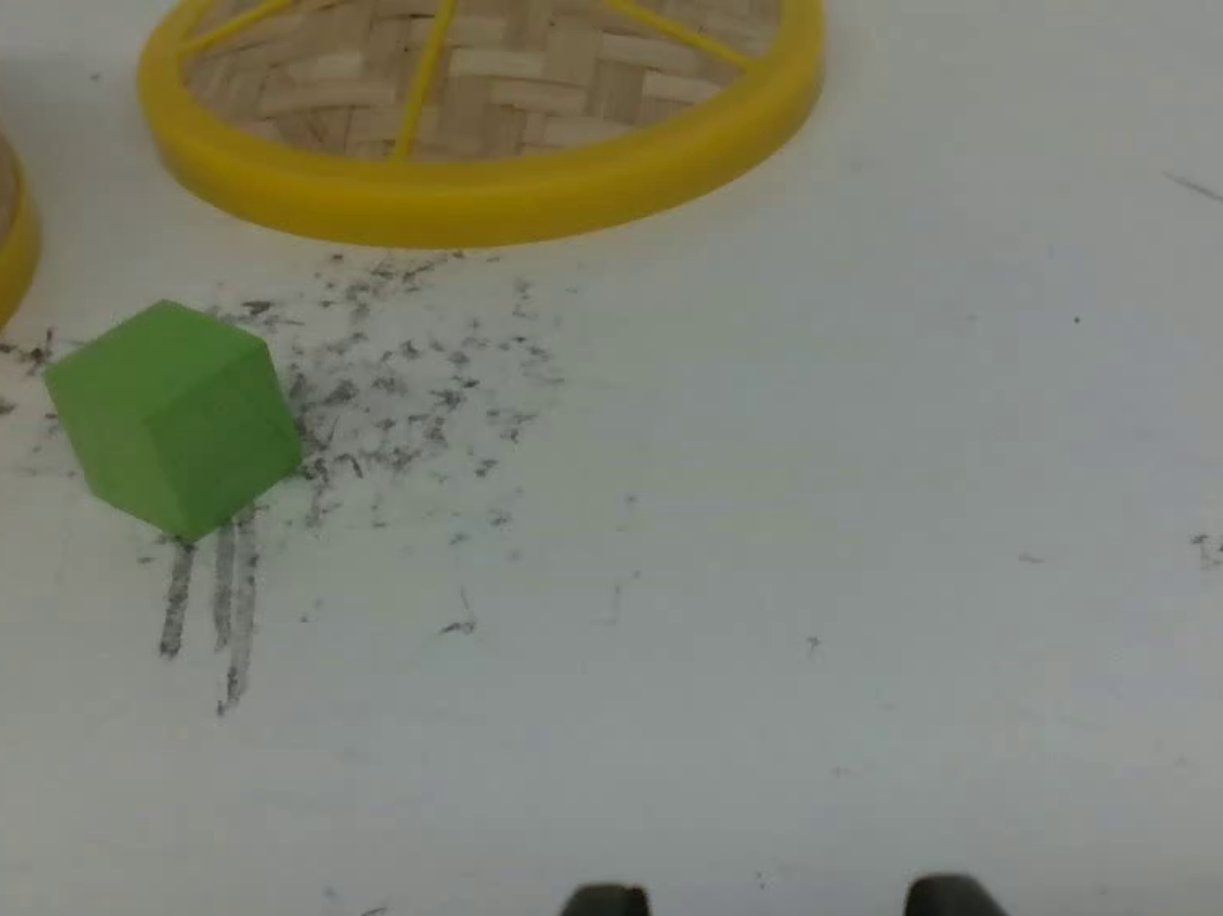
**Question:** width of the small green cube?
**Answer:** 2.0 inches

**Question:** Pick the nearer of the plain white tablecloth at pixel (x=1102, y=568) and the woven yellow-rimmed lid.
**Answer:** the plain white tablecloth

